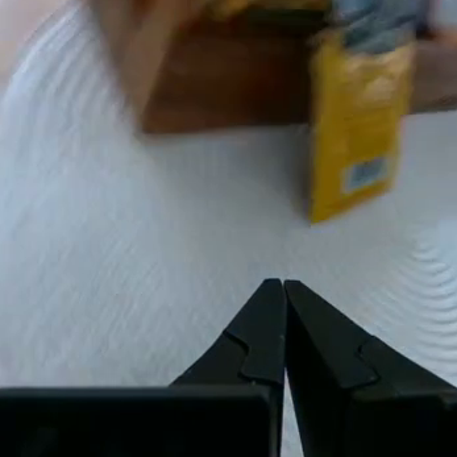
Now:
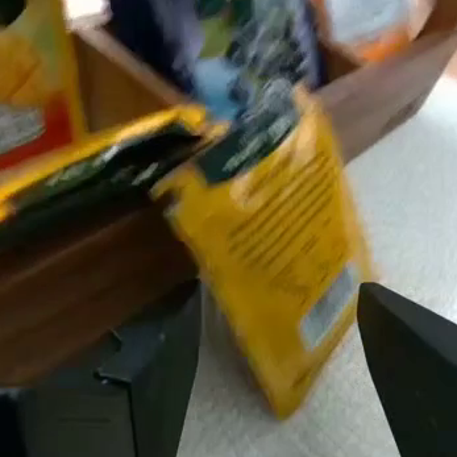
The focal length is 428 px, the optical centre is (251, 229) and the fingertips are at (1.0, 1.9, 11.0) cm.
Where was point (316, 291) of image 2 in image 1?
[361, 157]
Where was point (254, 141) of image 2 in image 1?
[375, 40]
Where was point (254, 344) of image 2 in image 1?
[318, 166]
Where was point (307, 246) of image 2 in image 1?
[373, 124]
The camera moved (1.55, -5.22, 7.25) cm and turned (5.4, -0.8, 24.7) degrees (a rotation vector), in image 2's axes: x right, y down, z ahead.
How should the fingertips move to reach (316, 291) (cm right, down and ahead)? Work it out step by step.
Same point in image 1: (361, 157)
Lens distortion: small
With the camera's turn undone = (361, 157) rotated by (-5.4, 0.8, -24.7) degrees = (334, 157)
Parallax in y = 157 - 291 = -134 px
Pixels from centre = 157 - 229 = -72 px
Depth = (focal length * move down - pixels from centre * move ahead) / parallax = (428 * (-5.22) - (-72) * 7.25) / (-134) = (-2234.16 - (-522)) / (-134) = -1712.16 / (-134) = 12.8 cm
Right of the camera = (x - centre x) * depth / focal length = (316 - 251) * 12.8 / 428 = 1.9 cm
Down from the camera = (y - centre y) * depth / focal length = (291 - 229) * 12.8 / 428 = 1.9 cm
Offset = (right, down, depth) - fingertips = (1.9, 1.9, 12.8) - (1.0, 1.9, 11.0) = (0.9, 0.0, 1.8) cm
Between the fingers? no
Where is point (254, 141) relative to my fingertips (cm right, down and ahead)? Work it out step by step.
Same point in image 1: (375, 40)
Lens distortion: small
With the camera's turn undone = (375, 40) rotated by (-5.4, 0.8, -24.7) degrees = (297, 51)
Parallax in y = 51 - 141 = -90 px
Pixels from centre = 51 - 229 = -178 px
Depth = (focal length * move down - pixels from centre * move ahead) / parallax = (428 * (-5.22) - (-178) * 7.25) / (-90) = (-2234.16 - (-1290.5)) / (-90) = -943.66 / (-90) = 10.5 cm
Right of the camera = (x - centre x) * depth / focal length = (254 - 251) * 10.5 / 428 = 0.1 cm
Down from the camera = (y - centre y) * depth / focal length = (141 - 229) * 10.5 / 428 = -2.2 cm
Offset = (right, down, depth) - fingertips = (0.1, -2.2, 10.5) - (1.0, 1.9, 11.0) = (-0.9, -4.1, -0.5) cm
Between the fingers? no
